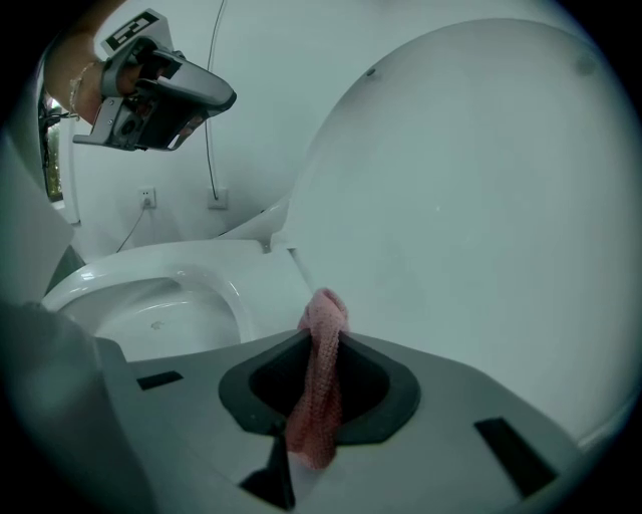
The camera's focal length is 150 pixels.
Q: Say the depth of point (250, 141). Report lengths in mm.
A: 542 millimeters
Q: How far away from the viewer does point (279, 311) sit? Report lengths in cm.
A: 13.9 centimeters
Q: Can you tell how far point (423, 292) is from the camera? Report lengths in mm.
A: 88 millimeters
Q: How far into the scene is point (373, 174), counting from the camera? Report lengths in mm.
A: 135 millimeters
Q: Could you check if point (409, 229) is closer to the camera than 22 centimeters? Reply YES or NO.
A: YES
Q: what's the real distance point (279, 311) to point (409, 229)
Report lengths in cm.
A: 13.4 centimeters
